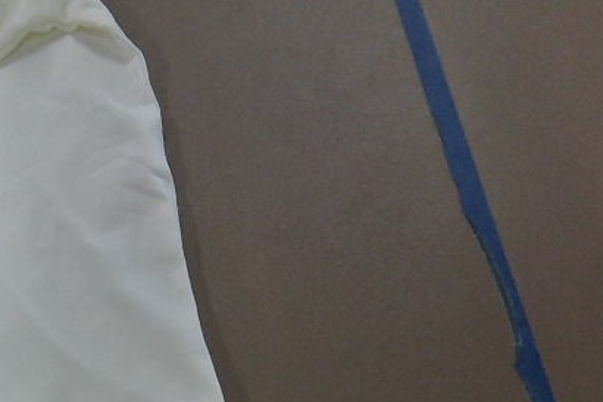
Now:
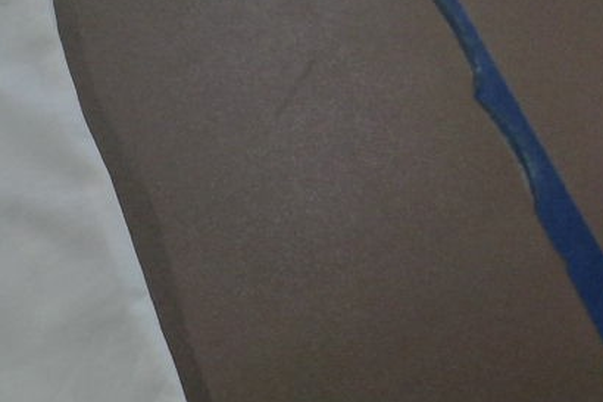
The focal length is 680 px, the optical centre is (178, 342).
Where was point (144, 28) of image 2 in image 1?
[253, 256]
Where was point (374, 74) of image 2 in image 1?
[436, 333]
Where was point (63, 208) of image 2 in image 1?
out of view
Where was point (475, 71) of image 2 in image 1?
[517, 344]
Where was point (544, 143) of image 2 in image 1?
out of view
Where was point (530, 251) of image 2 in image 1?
out of view
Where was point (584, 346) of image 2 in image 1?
out of view
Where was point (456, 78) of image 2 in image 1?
[501, 348]
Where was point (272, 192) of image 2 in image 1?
out of view
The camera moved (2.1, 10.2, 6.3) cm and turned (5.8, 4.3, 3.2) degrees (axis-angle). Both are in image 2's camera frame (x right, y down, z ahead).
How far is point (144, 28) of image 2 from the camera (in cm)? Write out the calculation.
In image 1: (253, 256)
Lens distortion: small
Corrected for the turn = (253, 256) rotated by (-5.8, -4.3, -3.2) degrees = (198, 323)
Parallax in y = 323 − 28 = 295 px
Pixels from centre = 323 − 342 = -19 px
Depth = (focal length × move down − pixels from centre × move ahead) ÷ parallax = (680 × 10.2 − (-19) × 6.3) ÷ 295 = (6936 − (-119.7)) ÷ 295 = 7055.7 ÷ 295 = 23.9 cm
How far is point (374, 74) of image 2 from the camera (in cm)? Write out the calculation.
In image 1: (436, 333)
Lens distortion: small
Corrected for the turn = (436, 333) rotated by (-5.8, -4.3, -3.2) degrees = (381, 389)
Parallax in y = 389 − 74 = 315 px
Pixels from centre = 389 − 342 = 47 px
Depth = (focal length × move down − pixels from centre × move ahead) ÷ parallax = (680 × 10.2 − 47 × 6.3) ÷ 315 = (6936 − 296.1) ÷ 315 = 6639.9 ÷ 315 = 21.1 cm
